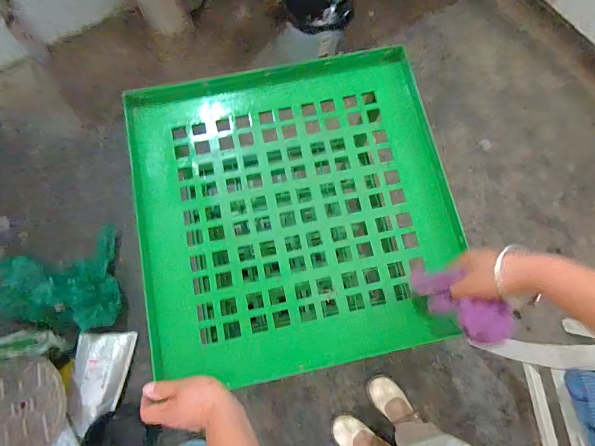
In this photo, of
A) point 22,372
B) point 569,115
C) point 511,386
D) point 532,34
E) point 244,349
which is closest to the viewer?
point 244,349

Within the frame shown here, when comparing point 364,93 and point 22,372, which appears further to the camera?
point 22,372

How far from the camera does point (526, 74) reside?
4.332 ft

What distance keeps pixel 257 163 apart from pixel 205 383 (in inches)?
13.49

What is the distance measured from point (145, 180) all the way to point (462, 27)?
161.7cm

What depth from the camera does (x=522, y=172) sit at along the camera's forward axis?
1275mm

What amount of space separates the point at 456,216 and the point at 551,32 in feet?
4.750

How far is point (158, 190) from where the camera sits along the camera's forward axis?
1.748 feet

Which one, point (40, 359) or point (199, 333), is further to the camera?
point (40, 359)

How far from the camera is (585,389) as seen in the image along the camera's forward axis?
0.649 metres

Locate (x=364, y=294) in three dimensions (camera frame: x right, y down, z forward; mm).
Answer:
(106, 112, 517)

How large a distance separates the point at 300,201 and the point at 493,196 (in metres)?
1.028

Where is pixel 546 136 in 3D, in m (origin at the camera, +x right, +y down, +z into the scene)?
(0.971, -0.336, 1.285)

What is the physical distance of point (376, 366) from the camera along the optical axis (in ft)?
3.537

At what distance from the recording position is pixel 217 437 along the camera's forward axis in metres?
0.370

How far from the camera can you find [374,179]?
1.839 feet

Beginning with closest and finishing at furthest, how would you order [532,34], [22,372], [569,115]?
[22,372] → [569,115] → [532,34]

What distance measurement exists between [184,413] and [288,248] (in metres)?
0.265

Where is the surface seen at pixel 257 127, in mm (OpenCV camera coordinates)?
(-70, -166, 577)

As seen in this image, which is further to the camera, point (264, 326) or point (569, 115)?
point (569, 115)

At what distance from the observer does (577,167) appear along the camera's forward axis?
126.7 centimetres

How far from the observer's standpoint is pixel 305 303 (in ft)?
1.679

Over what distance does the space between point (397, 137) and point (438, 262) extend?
0.723 feet
